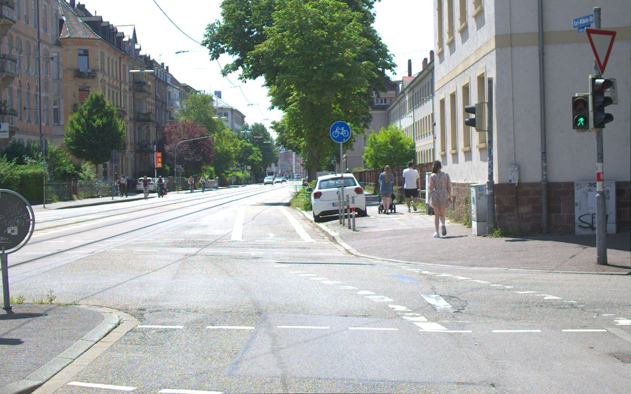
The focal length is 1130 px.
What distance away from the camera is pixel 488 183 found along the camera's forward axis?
25.9m

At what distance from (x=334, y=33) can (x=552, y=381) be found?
44.9 m

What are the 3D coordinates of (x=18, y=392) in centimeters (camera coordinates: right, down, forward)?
(-196, 132, 750)

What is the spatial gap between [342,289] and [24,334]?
17.2 ft

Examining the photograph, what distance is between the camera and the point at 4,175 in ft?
184

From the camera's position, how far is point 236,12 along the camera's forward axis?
60826 mm

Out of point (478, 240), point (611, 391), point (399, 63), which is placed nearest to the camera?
point (611, 391)

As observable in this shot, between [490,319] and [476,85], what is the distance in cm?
1648

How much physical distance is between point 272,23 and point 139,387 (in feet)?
175

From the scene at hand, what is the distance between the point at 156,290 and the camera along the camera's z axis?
1450 centimetres

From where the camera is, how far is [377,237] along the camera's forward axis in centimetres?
2666

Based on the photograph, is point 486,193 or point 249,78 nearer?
point 486,193

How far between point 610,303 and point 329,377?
5.66 m

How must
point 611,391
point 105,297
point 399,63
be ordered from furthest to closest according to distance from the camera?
point 399,63 → point 105,297 → point 611,391

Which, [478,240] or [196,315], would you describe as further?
[478,240]

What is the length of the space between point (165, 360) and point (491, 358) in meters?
2.75

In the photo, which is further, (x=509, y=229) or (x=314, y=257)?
(x=509, y=229)

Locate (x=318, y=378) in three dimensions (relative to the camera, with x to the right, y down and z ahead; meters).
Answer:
(0.04, 1.40, 8.56)

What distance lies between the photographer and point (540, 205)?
23.0 meters

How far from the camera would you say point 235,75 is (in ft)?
216

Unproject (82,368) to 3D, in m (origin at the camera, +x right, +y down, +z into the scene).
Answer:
(-1.83, 1.38, 8.91)

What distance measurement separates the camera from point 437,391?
26.9 ft

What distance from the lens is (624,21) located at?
22.3m
